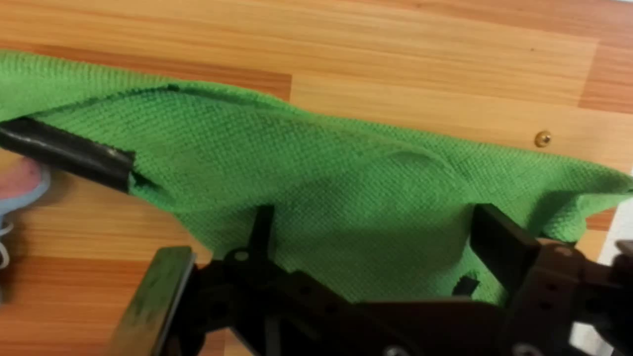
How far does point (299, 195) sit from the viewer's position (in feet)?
0.487

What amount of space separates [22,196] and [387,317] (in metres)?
0.148

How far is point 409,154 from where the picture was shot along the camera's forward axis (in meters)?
0.148

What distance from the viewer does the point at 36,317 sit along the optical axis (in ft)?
0.578

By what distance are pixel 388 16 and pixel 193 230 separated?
12.0cm

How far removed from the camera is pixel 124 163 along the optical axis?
0.138 metres

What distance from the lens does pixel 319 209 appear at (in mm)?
151

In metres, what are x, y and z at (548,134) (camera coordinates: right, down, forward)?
(0.107, -0.021, 0.168)

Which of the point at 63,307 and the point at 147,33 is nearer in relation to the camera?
the point at 147,33

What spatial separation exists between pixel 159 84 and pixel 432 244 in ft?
0.422

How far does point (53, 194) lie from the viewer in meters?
0.158

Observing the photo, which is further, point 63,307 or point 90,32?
point 63,307

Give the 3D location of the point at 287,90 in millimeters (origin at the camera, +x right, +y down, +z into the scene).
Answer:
(-13, -38, 154)

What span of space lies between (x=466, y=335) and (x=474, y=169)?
88 millimetres

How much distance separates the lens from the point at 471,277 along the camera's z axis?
0.171 m

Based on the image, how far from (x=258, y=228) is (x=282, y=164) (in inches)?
1.04

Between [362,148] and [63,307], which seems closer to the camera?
[362,148]

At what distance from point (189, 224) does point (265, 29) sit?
8.6 centimetres

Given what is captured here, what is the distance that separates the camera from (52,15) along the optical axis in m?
0.139

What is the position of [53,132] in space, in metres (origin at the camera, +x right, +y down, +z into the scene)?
(-0.097, -0.017, 0.134)

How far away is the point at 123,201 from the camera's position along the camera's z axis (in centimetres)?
16.0
